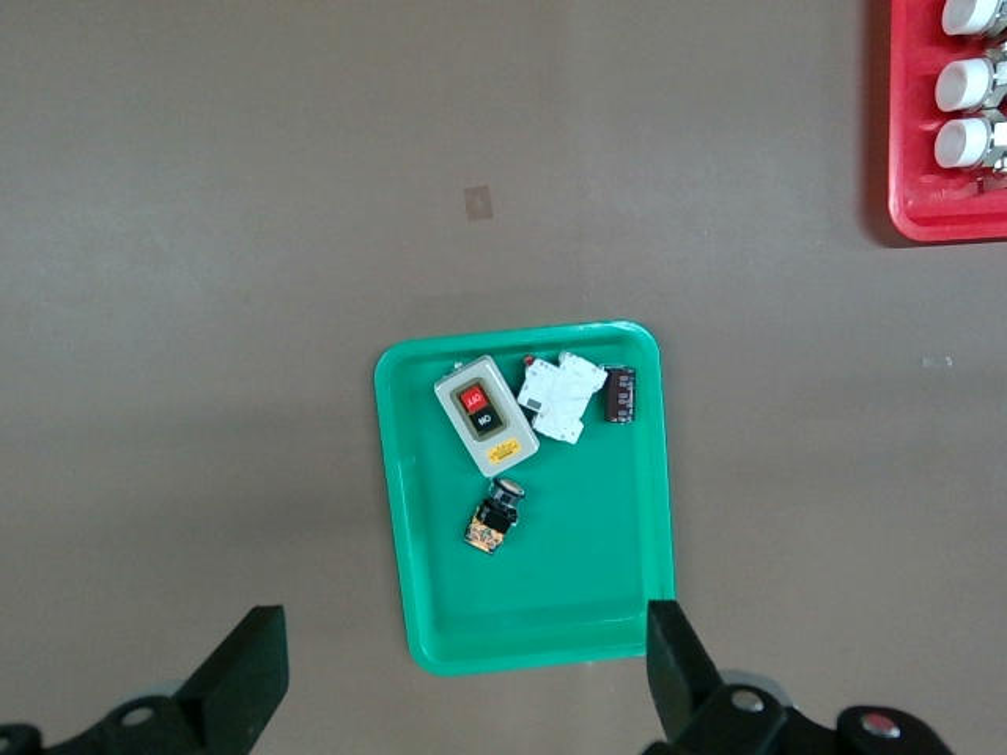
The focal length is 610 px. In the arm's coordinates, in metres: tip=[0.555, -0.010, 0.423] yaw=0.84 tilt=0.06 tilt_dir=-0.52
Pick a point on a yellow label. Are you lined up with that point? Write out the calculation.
Yellow label: pixel (509, 447)
Where the gripper would land: (491, 390)
Gap right in the picture: about 0.014 m
Gap up in the picture: about -0.052 m
Picture right, in the arm's axes = (cos(yaw), sin(yaw)) = (cos(0.84), sin(0.84)) = (0.667, 0.745)
Picture up, in the arm's axes = (-sin(yaw), cos(yaw)) = (-0.745, 0.667)
Move = gap right * picture right + gap up * picture up = 0.014 * (0.667, 0.745) + (-0.052) * (-0.745, 0.667) = (0.048, -0.024) m
New position = tip + move = (0.555, -0.010) + (0.048, -0.024) = (0.603, -0.034) m
Length of the move = sqrt(0.048^2 + (-0.024)^2) = 0.054 m
Lined up (within 0.02 m)? 0.054 >= 0.02, so no
